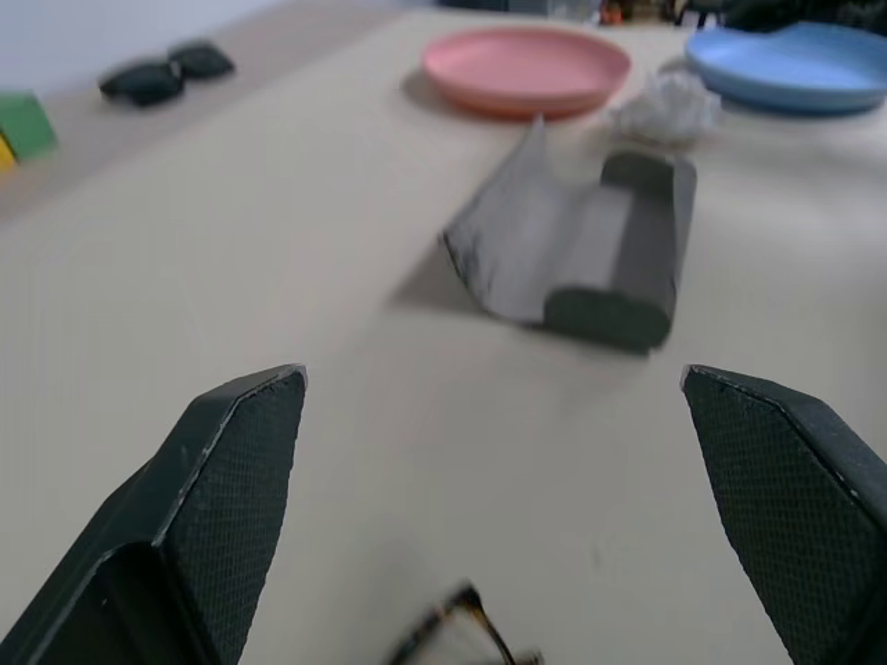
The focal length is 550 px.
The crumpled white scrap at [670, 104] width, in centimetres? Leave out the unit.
6.2
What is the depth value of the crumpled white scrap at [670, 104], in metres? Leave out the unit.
0.399
